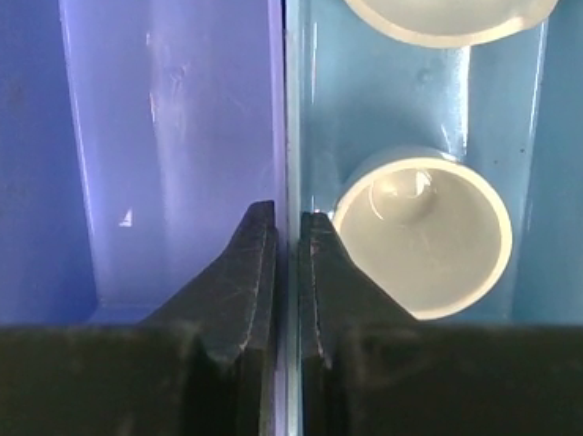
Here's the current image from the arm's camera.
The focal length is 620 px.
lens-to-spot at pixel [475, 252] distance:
6.8 inches
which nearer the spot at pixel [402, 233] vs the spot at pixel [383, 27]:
the spot at pixel [383, 27]
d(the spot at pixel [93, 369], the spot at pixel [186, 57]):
6.3 inches
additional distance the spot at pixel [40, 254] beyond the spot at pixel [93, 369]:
5.3 inches
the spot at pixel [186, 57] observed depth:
7.2 inches
